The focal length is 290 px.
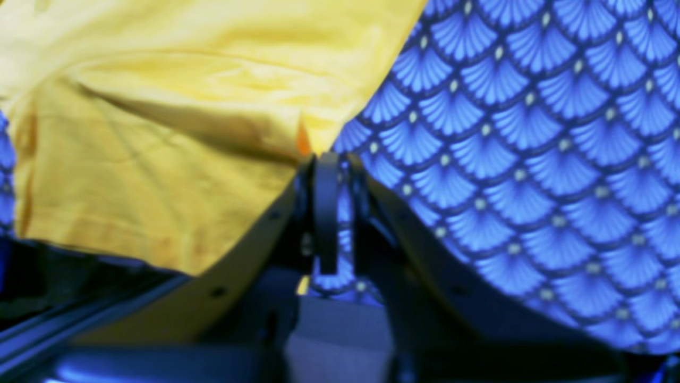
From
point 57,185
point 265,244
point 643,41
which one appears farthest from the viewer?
point 57,185

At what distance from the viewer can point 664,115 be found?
0.144m

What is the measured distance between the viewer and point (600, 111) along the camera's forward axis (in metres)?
0.148

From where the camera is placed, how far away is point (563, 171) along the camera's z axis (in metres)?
0.152

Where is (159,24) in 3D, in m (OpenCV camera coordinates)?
(-0.101, -0.093, 0.160)

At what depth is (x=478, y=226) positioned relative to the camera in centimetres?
15.8

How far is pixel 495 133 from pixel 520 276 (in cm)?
7.8

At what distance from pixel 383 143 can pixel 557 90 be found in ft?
0.305

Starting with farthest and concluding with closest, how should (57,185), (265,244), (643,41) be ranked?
(57,185)
(643,41)
(265,244)

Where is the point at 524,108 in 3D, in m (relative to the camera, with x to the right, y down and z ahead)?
(0.096, -0.043, 0.152)

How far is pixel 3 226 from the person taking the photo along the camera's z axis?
0.199m

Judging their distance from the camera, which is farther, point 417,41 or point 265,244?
point 417,41

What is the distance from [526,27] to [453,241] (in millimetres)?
118

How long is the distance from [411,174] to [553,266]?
0.294ft

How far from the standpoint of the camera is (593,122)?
0.149 m

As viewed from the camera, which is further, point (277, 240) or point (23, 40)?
point (23, 40)

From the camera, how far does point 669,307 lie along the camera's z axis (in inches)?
5.94

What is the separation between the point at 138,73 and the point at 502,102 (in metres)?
0.196

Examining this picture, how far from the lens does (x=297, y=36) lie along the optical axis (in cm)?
14.9

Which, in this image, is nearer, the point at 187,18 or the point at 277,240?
the point at 277,240

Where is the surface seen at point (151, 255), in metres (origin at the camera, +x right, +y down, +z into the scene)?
(-0.119, 0.040, 0.181)

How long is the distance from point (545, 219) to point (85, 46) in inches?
10.59

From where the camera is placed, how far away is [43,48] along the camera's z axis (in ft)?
0.543
